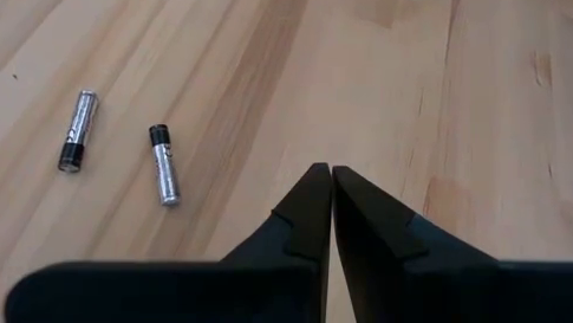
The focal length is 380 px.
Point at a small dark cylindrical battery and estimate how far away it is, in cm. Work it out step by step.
Position in the image: (71, 156)
Endpoints: (67, 172), (89, 91)
Apparent size = √((89 − 67)² + (172 − 91)²) = 84 px
Real size ≈ 4.5 cm
Distance = focal length × real size ÷ apparent size = 380 × 4.5 ÷ 84 = 20.4 cm
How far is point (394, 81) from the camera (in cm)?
26.9
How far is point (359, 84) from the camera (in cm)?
26.1
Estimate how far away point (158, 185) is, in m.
0.20
